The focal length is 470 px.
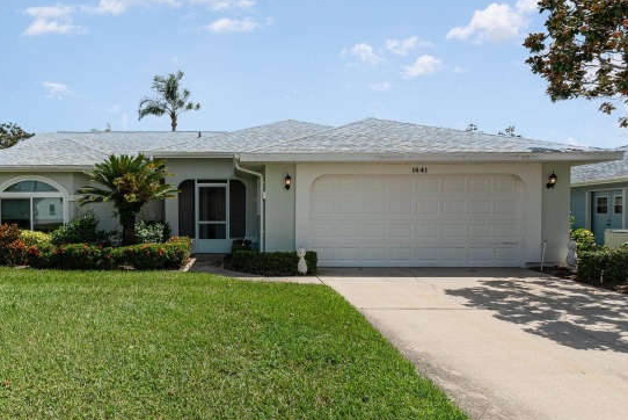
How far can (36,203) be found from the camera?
13414 mm

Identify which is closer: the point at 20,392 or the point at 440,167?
the point at 20,392

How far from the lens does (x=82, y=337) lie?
16.3ft

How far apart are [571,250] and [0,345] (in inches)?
482

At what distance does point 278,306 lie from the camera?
6822mm

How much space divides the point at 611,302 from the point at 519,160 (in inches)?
167

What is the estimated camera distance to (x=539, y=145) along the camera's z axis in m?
12.8

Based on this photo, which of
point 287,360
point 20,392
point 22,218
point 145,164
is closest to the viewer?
point 20,392

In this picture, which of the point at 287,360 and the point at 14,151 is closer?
the point at 287,360

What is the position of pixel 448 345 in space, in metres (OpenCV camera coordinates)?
(1.55, 1.61, 5.75)

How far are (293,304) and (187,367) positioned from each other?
9.85 feet

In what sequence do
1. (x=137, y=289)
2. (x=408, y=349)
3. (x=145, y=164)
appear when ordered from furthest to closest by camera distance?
(x=145, y=164)
(x=137, y=289)
(x=408, y=349)

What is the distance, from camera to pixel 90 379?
12.3ft

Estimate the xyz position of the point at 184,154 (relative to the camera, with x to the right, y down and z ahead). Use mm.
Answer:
(-3727, -1570, 13015)

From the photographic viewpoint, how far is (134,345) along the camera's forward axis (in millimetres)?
4756

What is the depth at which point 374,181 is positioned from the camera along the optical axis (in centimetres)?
1206

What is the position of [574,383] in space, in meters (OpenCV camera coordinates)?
(2.37, 1.62, 4.68)

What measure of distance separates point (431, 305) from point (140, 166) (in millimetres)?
7337

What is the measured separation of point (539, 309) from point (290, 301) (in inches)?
157

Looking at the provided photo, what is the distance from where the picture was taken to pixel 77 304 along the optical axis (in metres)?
6.48

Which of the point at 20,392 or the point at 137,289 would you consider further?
the point at 137,289

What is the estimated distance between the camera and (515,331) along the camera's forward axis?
6565 mm

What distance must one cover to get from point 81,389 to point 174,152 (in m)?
10.2
